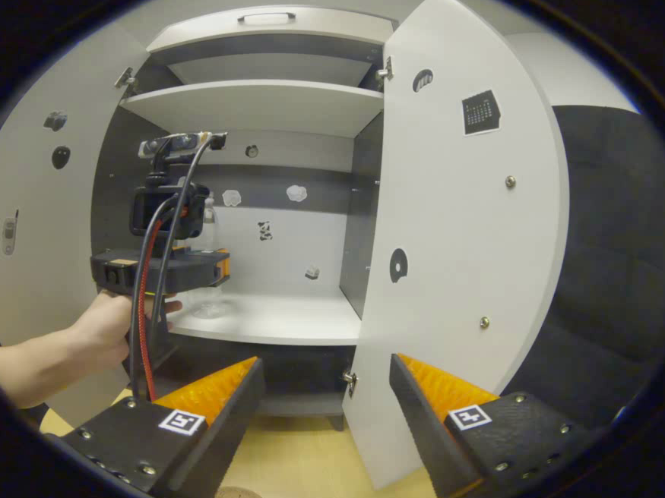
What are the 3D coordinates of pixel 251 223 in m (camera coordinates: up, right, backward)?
(0.071, -0.194, -0.556)

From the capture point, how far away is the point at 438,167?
0.637 ft

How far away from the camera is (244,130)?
20.46 inches

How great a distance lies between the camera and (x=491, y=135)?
0.408 ft

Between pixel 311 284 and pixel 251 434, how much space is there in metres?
0.462

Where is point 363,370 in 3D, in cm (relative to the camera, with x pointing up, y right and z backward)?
(-20.8, 4.9, -32.5)

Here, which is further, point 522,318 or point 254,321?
point 254,321

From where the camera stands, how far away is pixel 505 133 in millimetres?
111

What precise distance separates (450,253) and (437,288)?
0.036 meters

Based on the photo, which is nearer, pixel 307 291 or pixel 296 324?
pixel 296 324

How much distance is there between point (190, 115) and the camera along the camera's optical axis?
38.7 centimetres

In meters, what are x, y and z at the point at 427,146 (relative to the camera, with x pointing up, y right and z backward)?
(0.117, 0.095, -0.210)

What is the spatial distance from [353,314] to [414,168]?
320mm

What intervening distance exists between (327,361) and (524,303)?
55.3 cm

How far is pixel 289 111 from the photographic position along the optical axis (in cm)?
42.4

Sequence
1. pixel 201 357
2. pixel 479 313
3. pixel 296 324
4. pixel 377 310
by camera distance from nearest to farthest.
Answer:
pixel 479 313 < pixel 377 310 < pixel 296 324 < pixel 201 357

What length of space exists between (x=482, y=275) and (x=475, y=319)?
0.113ft

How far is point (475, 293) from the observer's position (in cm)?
14.4

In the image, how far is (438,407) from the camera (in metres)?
0.077

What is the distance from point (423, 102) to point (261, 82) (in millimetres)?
270

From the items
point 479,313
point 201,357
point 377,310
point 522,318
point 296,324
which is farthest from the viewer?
point 201,357

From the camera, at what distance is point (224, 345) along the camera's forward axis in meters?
0.561
